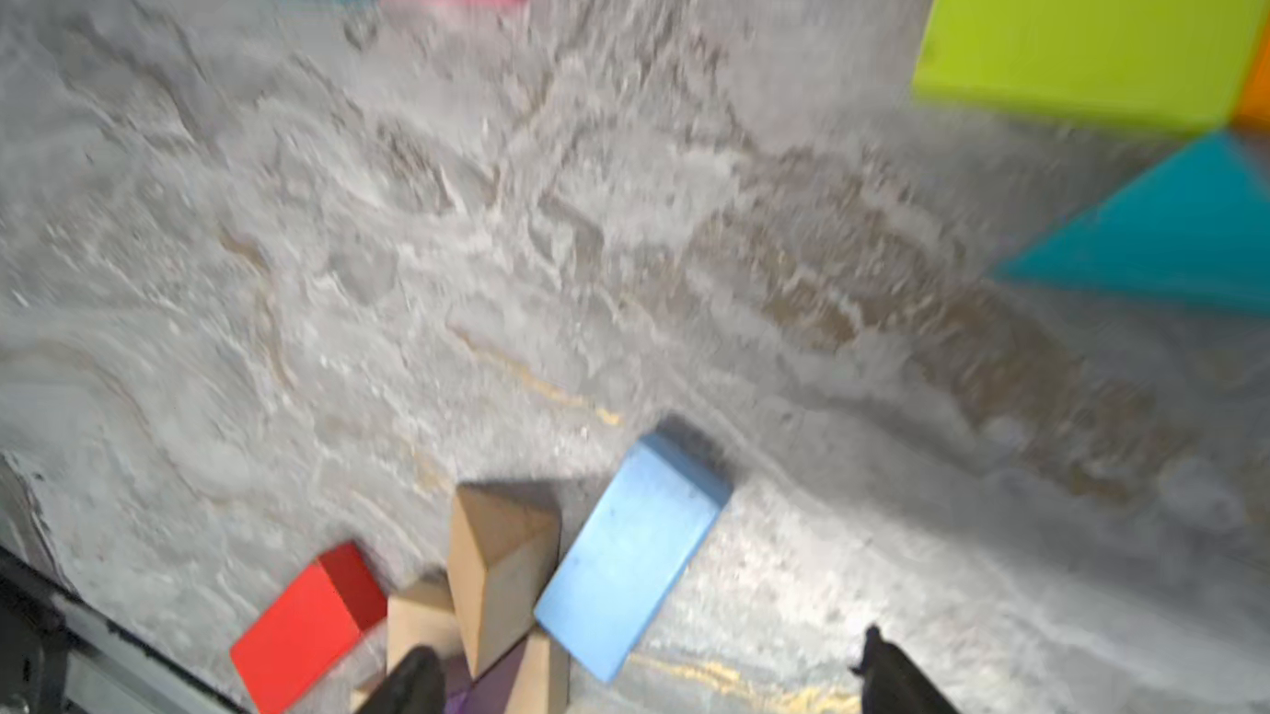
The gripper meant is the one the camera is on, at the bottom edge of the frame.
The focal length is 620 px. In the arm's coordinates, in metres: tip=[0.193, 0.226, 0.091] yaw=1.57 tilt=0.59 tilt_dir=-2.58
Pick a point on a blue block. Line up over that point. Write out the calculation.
Blue block: pixel (644, 532)
Going straight down, the gripper lands at: (760, 533)
Error right in the image: about -0.029 m
Error up in the image: about 0.001 m
Image right, in the arm's axes = (cos(yaw), sin(yaw)) = (cos(1.57), sin(1.57)) = (0.001, 1.000)
Image up, in the arm's axes = (-sin(yaw), cos(yaw)) = (-1.000, 0.001)
Move = error right * image right + error up * image up = -0.029 * (0.001, 1.000) + 0.001 * (-1.000, 0.001) = (-0.001, -0.029) m
New position = tip + move = (0.193, 0.226) + (-0.001, -0.029) = (0.192, 0.197) m
Length of the move = sqrt((-0.001)^2 + (-0.029)^2) = 0.029 m
Lined up to begin with (within 0.02 m)? 0.029 >= 0.02, so no
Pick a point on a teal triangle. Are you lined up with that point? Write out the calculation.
Teal triangle: pixel (1196, 236)
Going straight down, the gripper lands at: (760, 533)
Error right in the image: about 0.089 m
Error up in the image: about 0.068 m
Image right, in the arm's axes = (cos(yaw), sin(yaw)) = (cos(1.57), sin(1.57)) = (0.001, 1.000)
Image up, in the arm's axes = (-sin(yaw), cos(yaw)) = (-1.000, 0.001)
Move = error right * image right + error up * image up = 0.089 * (0.001, 1.000) + 0.068 * (-1.000, 0.001) = (-0.068, 0.089) m
New position = tip + move = (0.193, 0.226) + (-0.068, 0.089) = (0.125, 0.315) m
Length of the move = sqrt((-0.068)^2 + 0.089^2) = 0.112 m
Lined up (within 0.02 m)? 0.112 >= 0.02, so no
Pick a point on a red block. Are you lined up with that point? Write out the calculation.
Red block: pixel (331, 604)
Going straight down, the gripper lands at: (760, 533)
Error right in the image: about -0.142 m
Error up in the image: about -0.033 m
Image right, in the arm's axes = (cos(yaw), sin(yaw)) = (cos(1.57), sin(1.57)) = (0.001, 1.000)
Image up, in the arm's axes = (-sin(yaw), cos(yaw)) = (-1.000, 0.001)
Move = error right * image right + error up * image up = -0.142 * (0.001, 1.000) + (-0.033) * (-1.000, 0.001) = (0.033, -0.142) m
New position = tip + move = (0.193, 0.226) + (0.033, -0.142) = (0.226, 0.084) m
Length of the move = sqrt(0.033^2 + (-0.142)^2) = 0.146 m
Lined up (within 0.02 m)? 0.146 >= 0.02, so no
